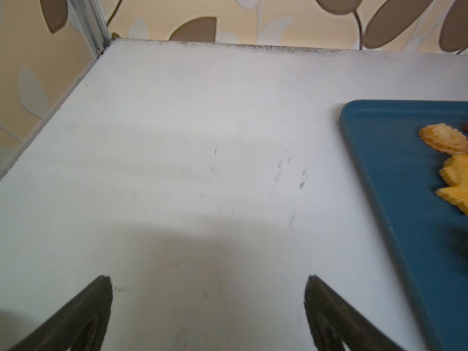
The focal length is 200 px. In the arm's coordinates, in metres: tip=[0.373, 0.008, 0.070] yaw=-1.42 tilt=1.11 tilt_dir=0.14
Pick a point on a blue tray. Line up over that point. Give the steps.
Blue tray: at (432, 235)
Spot straight below the gripper: (207, 301)
Offset right in the image ≈ 0.183 m
Offset up in the image ≈ 0.041 m
Image right, in the arm's axes = (cos(yaw), sin(yaw)) = (cos(-1.42), sin(-1.42)) = (0.150, -0.989)
Image up, in the arm's axes = (-sin(yaw), cos(yaw)) = (0.989, 0.150)
Move = offset right · image right + offset up · image up = 0.183 · (0.150, -0.989) + 0.041 · (0.989, 0.150) = (0.068, -0.175) m
Target = tip + move = (0.373, 0.008) + (0.068, -0.175) = (0.441, -0.167) m
Distance to move = √(0.068² + (-0.175)²) = 0.188 m
Lined up already (within 0.02 m)? 0.188 ≥ 0.02, so no
